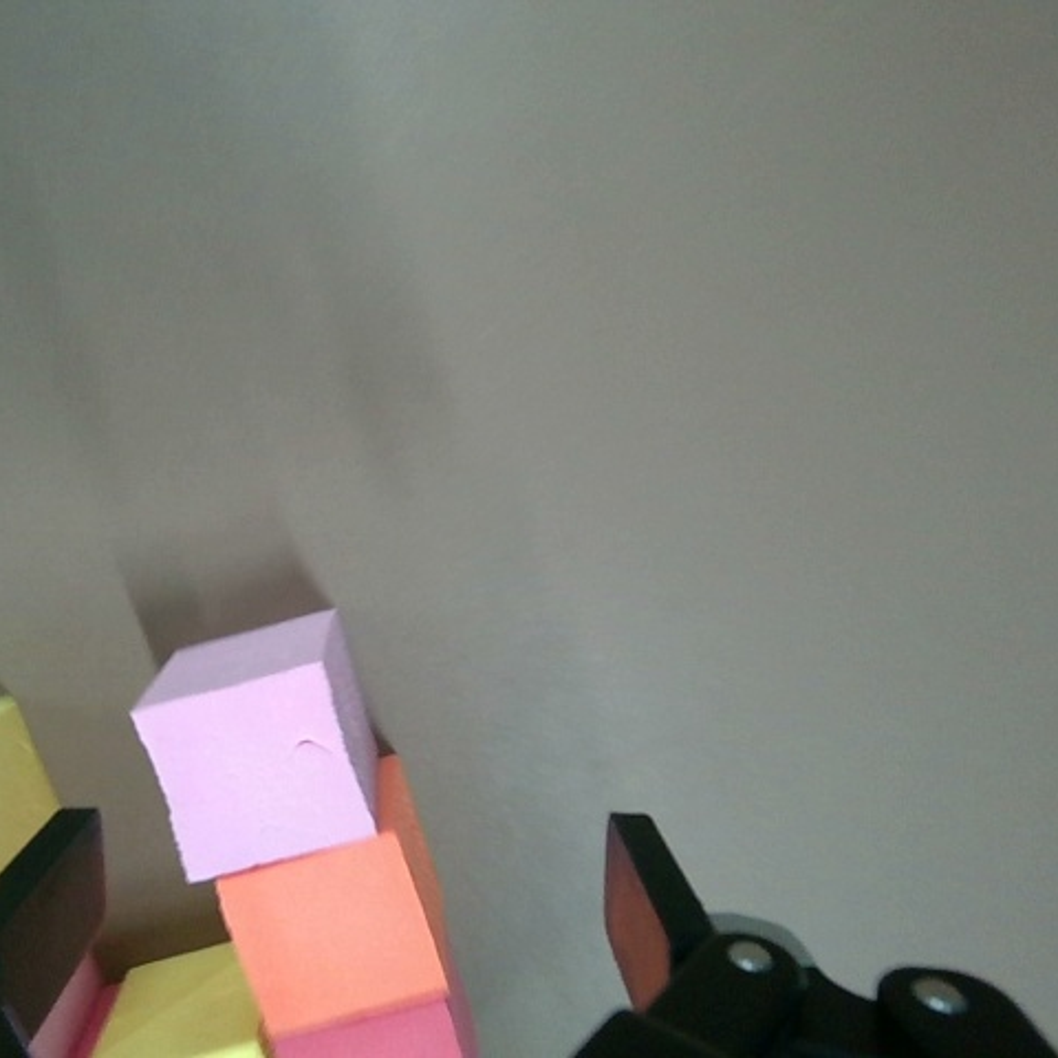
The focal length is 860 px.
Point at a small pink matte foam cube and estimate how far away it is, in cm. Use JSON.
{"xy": [256, 737], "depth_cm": 24.9}
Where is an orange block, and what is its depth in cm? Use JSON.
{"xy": [336, 935], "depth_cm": 26.2}
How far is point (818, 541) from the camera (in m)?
0.31
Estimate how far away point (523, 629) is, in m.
0.32
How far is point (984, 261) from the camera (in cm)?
29.3
